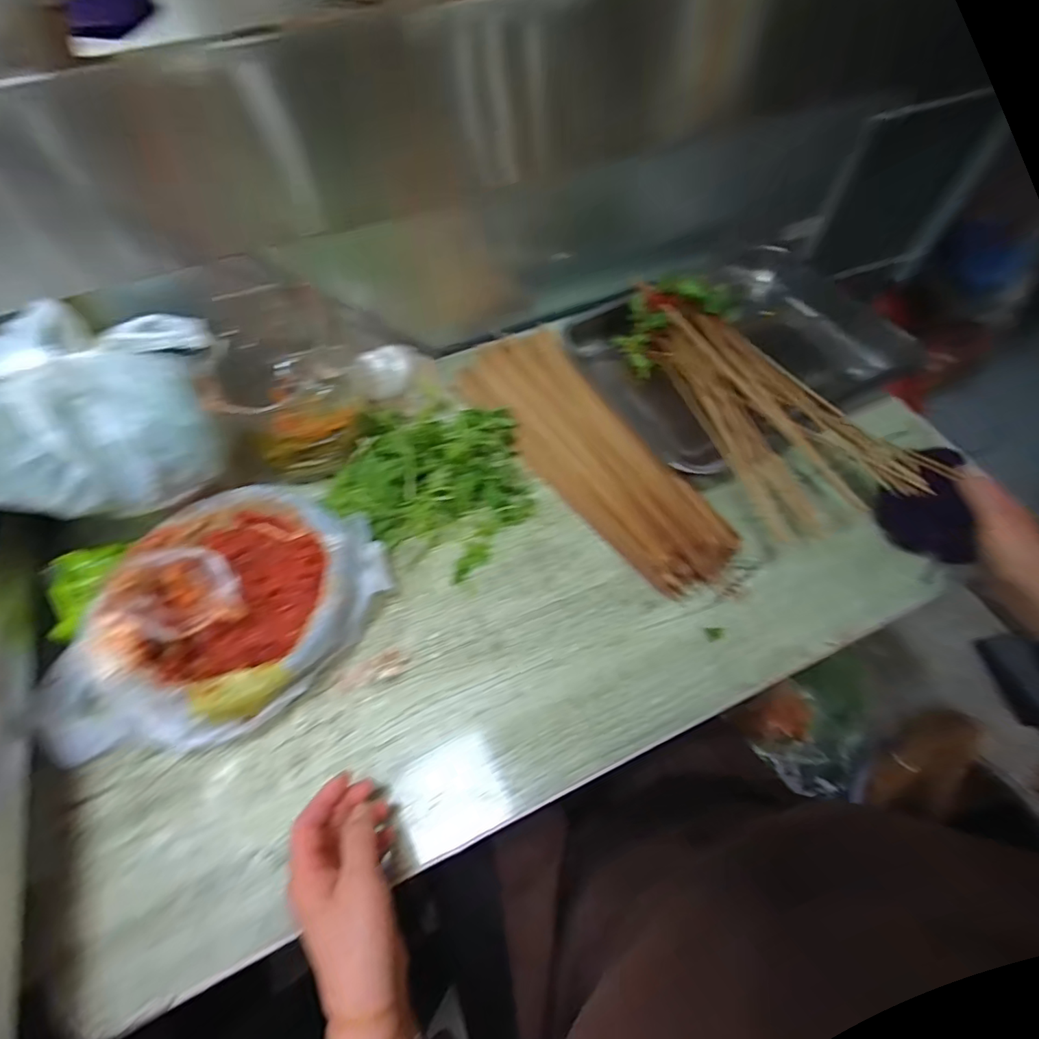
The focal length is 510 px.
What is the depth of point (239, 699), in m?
0.439
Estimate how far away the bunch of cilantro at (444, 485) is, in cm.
58.3
